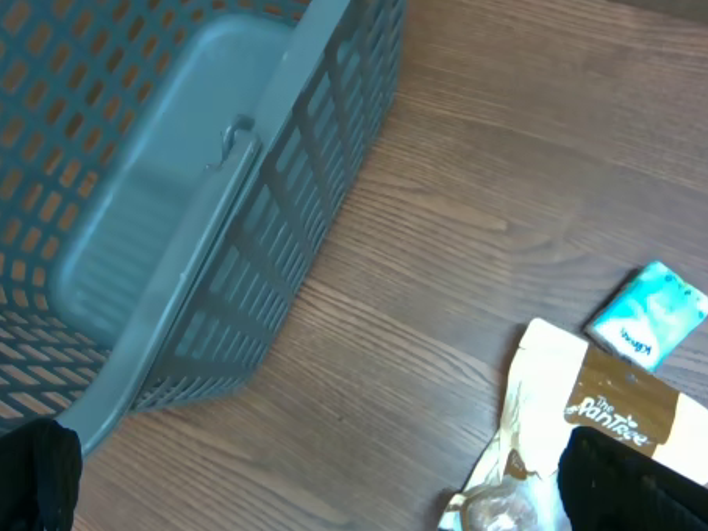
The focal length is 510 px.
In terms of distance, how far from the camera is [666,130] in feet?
1.535

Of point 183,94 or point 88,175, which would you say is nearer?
point 88,175

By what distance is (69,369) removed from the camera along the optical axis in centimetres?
34.3

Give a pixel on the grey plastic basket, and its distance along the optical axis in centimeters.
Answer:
[125,222], 48.0 centimeters

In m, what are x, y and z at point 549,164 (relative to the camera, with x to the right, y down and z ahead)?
(0.175, -0.091, 0.471)

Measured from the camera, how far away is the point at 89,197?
0.473 metres

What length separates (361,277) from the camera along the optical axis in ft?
1.508

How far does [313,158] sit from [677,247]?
325 millimetres

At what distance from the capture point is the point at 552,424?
370 millimetres

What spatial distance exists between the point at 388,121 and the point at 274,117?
0.322 meters

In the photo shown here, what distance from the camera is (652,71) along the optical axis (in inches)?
19.14

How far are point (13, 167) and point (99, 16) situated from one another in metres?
0.150

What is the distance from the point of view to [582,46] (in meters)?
0.502

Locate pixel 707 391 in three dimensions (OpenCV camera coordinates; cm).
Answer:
(26.8, 9.6, 40.5)

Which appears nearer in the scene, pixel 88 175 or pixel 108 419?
pixel 108 419

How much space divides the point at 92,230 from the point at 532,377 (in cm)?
41.4

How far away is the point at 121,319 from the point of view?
45.3 centimetres

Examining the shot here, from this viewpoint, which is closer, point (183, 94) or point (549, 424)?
point (549, 424)
